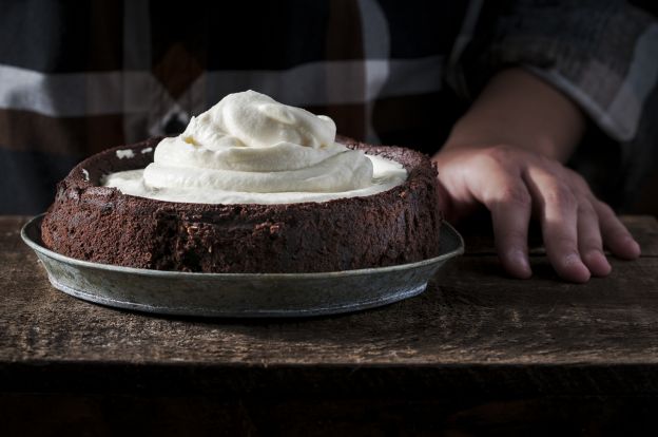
Let me know the length of the metal pie plate seen at (239, 284).
Estimated 22.8 cm.
Can you estimate how long the swirl of cream seen at (256, 158) is?
I make the swirl of cream seen at (256, 158) about 17.2 cm.
What's the real length of the chocolate cake seen at (244, 224), longest dimension?
Estimated 22.0 cm.
What's the depth to the metal pie plate seen at (239, 284)?
Estimated at 77.3 cm.
